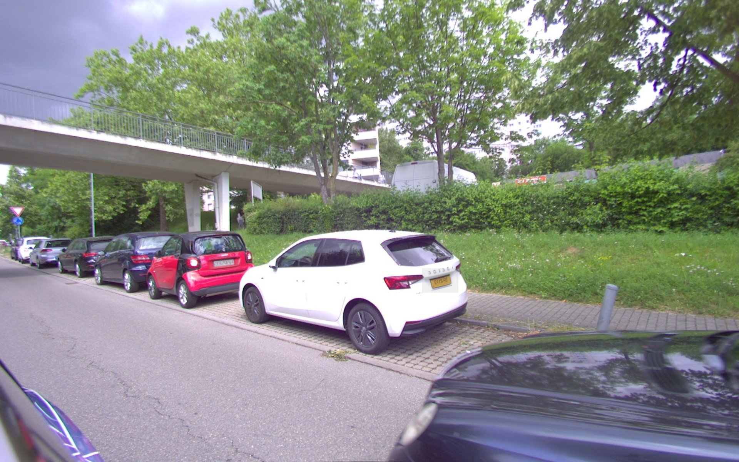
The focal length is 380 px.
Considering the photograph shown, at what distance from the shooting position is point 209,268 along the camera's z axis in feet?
26.3

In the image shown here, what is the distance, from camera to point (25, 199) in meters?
31.7

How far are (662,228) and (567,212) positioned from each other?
1.99m

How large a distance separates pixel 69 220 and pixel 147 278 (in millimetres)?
39596

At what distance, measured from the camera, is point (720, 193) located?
815 cm

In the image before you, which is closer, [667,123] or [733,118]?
[733,118]

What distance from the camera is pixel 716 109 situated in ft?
14.6

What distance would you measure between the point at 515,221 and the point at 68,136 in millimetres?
17119

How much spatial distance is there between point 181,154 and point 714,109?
65.8 ft

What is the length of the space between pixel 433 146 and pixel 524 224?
4.05 metres

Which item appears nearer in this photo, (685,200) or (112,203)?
(685,200)

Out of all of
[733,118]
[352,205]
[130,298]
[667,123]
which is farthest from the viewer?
[352,205]

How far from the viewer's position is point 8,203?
30009mm

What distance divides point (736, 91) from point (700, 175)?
595cm

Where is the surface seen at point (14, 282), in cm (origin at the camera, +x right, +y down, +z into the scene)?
(-1261, 186, 1385)

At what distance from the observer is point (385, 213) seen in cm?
1326

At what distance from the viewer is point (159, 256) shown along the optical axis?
879 centimetres

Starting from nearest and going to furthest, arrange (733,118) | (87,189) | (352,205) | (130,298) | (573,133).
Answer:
(733,118), (130,298), (573,133), (352,205), (87,189)

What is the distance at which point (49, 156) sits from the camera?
17.6 metres

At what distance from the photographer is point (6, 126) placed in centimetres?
1409

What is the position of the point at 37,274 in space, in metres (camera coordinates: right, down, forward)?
(-14.62, 1.94, 17.19)

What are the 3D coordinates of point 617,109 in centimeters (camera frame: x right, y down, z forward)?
(257, -119, 389)

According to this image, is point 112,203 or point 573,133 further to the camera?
point 112,203
